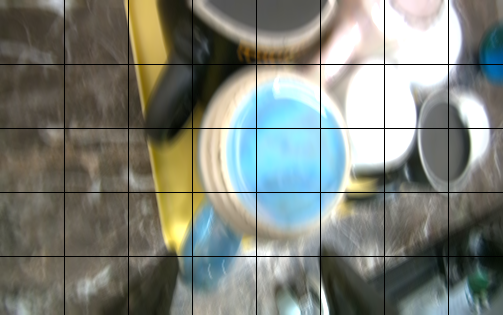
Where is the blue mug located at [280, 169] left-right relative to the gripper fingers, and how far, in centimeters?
Right 1.6 centimeters.

